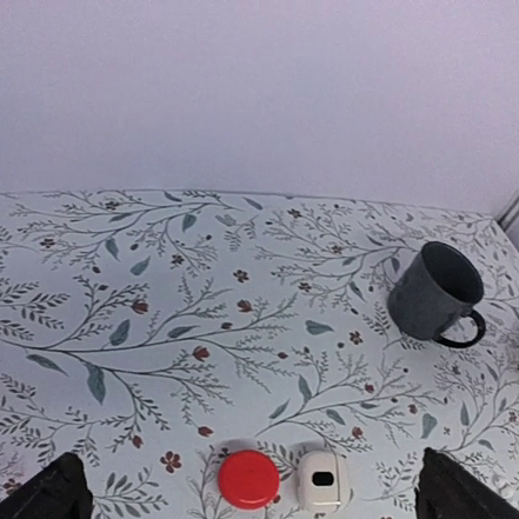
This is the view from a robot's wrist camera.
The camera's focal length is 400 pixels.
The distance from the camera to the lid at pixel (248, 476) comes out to 282 mm.
